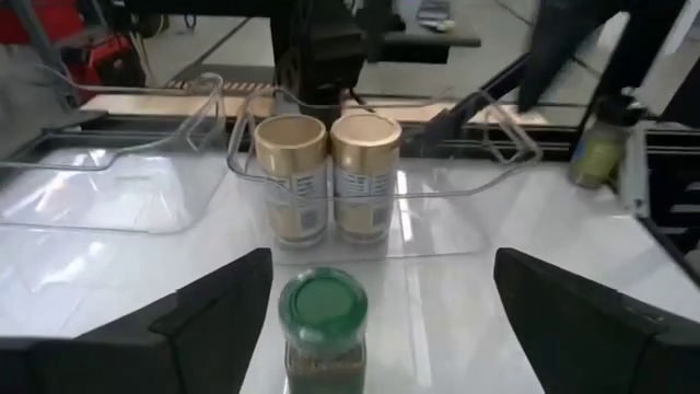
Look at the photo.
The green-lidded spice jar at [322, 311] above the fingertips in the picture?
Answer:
No.
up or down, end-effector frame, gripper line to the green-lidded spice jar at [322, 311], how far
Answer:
The gripper's vertical error to the green-lidded spice jar at [322, 311], expressed in its own frame, is 5.2 cm down.
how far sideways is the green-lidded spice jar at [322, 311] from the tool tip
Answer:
To line the gripper up with the green-lidded spice jar at [322, 311], it needs to move 2.5 cm left.
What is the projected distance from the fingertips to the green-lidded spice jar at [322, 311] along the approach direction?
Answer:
Projected onto the approach axis, the distance from the fingertips to the green-lidded spice jar at [322, 311] comes to 4.4 cm.
